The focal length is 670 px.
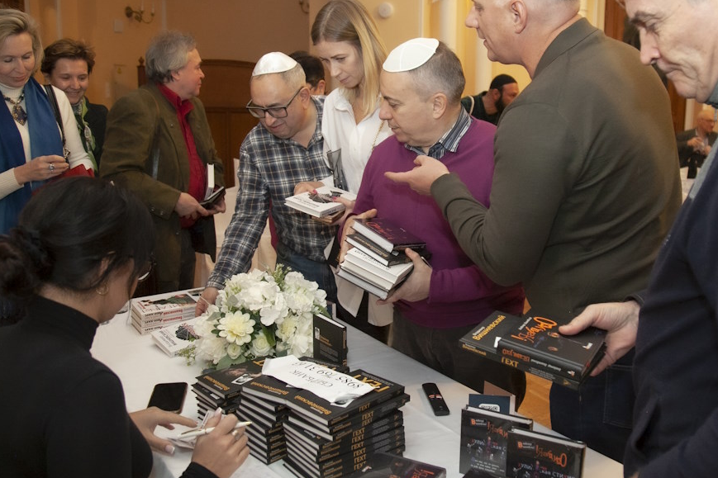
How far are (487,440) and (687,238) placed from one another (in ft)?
2.33

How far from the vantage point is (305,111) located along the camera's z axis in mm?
2654

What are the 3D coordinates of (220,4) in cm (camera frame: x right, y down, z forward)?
(-205, -348, 1005)

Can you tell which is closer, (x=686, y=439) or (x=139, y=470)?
(x=686, y=439)

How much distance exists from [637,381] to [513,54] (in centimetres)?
93

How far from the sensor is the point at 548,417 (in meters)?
3.33

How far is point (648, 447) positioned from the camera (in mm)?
1039

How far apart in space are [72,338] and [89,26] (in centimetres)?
877

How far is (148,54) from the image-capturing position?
3.34m

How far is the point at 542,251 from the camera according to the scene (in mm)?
1569

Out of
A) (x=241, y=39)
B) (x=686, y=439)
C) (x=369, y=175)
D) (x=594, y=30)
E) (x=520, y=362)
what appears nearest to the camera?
(x=686, y=439)

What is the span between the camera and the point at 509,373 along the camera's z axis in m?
2.03

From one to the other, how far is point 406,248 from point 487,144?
45 cm

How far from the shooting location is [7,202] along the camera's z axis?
2.87 meters

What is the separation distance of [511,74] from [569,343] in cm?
622

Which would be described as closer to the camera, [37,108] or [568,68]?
[568,68]

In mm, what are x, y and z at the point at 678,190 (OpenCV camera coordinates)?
(810, -123, 1649)

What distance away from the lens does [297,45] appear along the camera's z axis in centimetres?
977

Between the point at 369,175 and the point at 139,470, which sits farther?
the point at 369,175

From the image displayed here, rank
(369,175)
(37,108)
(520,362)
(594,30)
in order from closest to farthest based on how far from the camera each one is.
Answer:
(520,362)
(594,30)
(369,175)
(37,108)

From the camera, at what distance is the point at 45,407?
3.86 feet

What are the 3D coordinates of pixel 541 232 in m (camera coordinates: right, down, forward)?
(0.41, -0.01, 1.47)

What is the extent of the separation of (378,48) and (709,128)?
327 cm
